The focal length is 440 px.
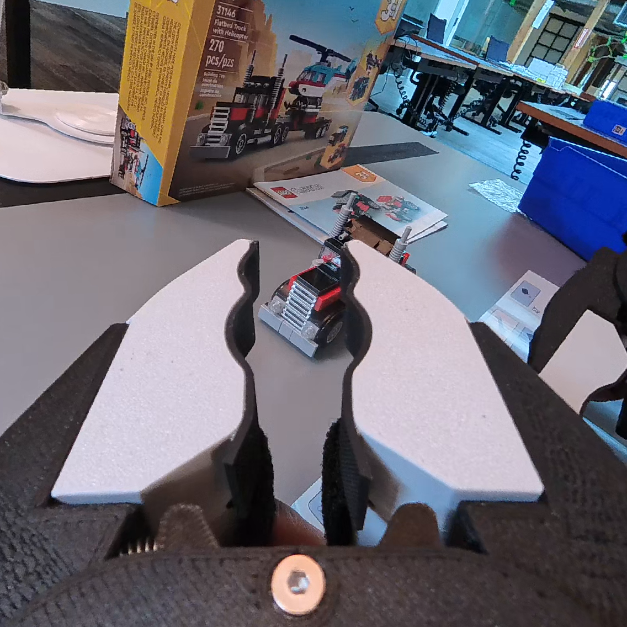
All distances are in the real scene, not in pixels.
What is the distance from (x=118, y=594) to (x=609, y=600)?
2.19 inches

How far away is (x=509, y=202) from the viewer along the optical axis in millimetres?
654

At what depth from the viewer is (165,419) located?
0.243ft

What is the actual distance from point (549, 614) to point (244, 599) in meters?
0.032

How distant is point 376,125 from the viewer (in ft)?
2.532

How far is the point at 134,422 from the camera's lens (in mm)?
74

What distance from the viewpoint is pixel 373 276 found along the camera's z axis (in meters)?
0.109

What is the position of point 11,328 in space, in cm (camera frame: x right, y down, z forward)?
(-13.3, 0.5, 19.4)

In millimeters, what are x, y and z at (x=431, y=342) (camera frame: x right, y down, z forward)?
(23, 5, 90)

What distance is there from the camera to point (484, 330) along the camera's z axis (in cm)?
9.3

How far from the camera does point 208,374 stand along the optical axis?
82 millimetres

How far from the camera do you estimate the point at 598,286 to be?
0.212m

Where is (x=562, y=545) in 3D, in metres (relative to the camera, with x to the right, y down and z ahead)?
(0.032, 0.029, 0.060)

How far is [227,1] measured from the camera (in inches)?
9.86
